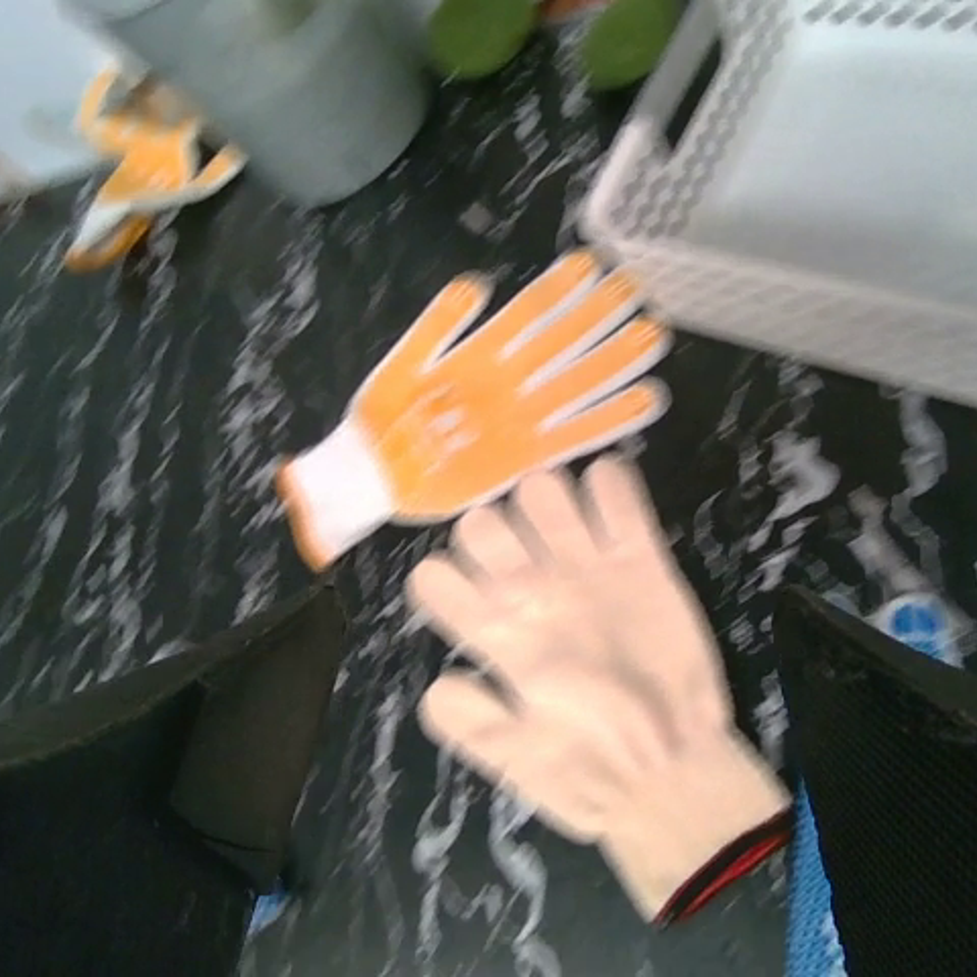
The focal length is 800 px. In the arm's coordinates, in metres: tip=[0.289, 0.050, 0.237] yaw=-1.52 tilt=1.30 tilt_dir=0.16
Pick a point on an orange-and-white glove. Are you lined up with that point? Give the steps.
Orange-and-white glove: pixel (536, 391)
Where the gripper would land, going straight down: (755, 742)
Gap right in the picture ≈ -0.099 m
Gap up in the picture ≈ 0.186 m
Picture right, in the arm's axes = (cos(yaw), sin(yaw)) = (cos(-1.52), sin(-1.52)) = (0.051, -0.999)
Picture up, in the arm's axes = (-sin(yaw), cos(yaw)) = (0.999, 0.051)
Move = gap right × picture right + gap up × picture up = -0.099 × (0.051, -0.999) + 0.186 × (0.999, 0.051) = (0.181, 0.108) m
Target = tip + move = (0.289, 0.050) + (0.181, 0.108) = (0.470, 0.158) m
Length of the move = √(0.181² + 0.108²) = 0.211 m
Lined up (within 0.02 m)? 0.211 ≥ 0.02, so no
